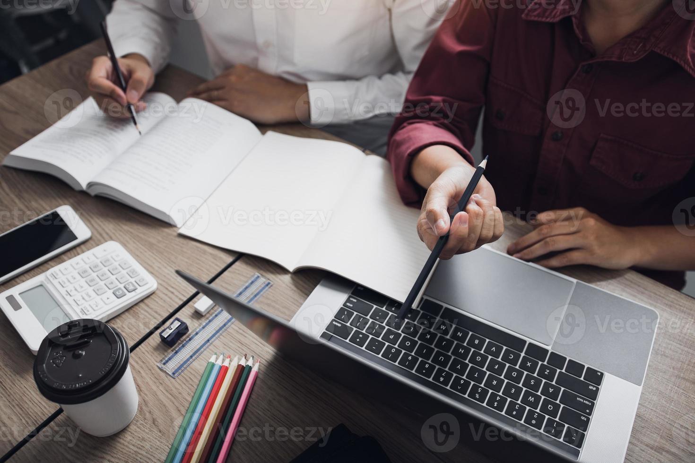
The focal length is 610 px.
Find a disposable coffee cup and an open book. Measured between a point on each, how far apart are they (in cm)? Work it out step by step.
Disposable coffee cup: pixel (88, 375), depth ≈ 50.3 cm
Open book: pixel (317, 213), depth ≈ 72.4 cm
Gap in the image plane ≈ 22.8 cm
Depth gap = 72.4 - 50.3 = 22.1 cm
Distance = √(gap in the image plane² + depth gap²) = √(22.8² + 22.1²) = 31.8 cm
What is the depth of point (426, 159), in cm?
72.7
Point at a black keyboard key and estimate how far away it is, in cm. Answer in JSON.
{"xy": [483, 330], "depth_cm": 60.8}
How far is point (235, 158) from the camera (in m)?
0.800
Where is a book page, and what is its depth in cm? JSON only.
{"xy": [278, 197], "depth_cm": 74.6}
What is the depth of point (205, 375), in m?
0.586
